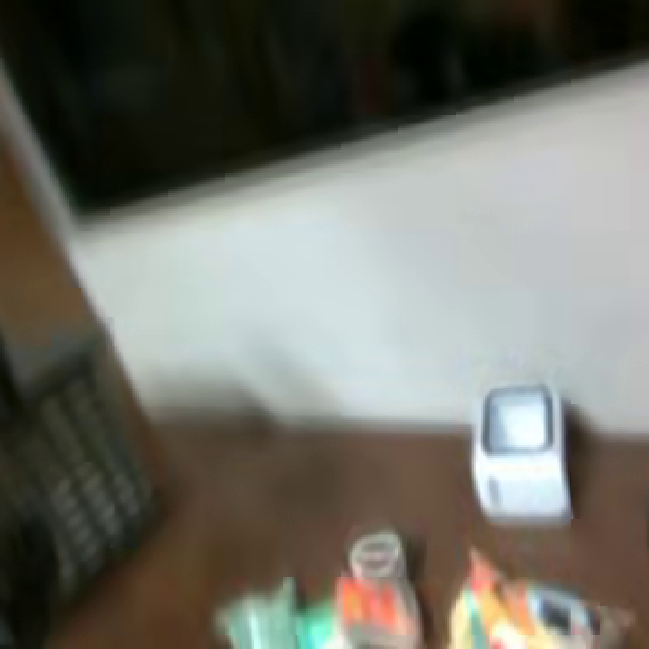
State whether the snack bag at column 511, row 613 appears left or right of the gripper. right
From the end effector's own viewpoint, up or down to point at the snack bag at column 511, row 613? down
Looking at this photo, what's the depth of the snack bag at column 511, row 613? 44.8 cm
